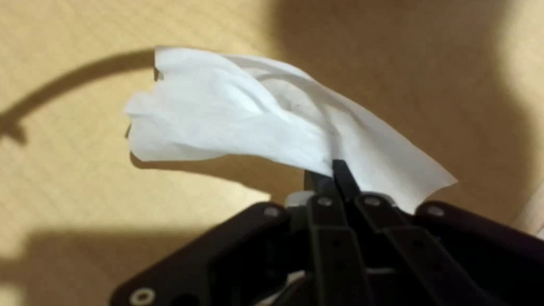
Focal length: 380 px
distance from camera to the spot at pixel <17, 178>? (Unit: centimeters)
20.2 cm
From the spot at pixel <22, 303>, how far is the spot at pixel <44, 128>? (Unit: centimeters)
9.2 cm
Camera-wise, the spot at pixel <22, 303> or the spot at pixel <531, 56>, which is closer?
the spot at pixel <22, 303>
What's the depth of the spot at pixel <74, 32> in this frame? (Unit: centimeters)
21.3 cm
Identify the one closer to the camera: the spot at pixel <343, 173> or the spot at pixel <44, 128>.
the spot at pixel <343, 173>
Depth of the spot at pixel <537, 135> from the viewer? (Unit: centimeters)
23.0 cm
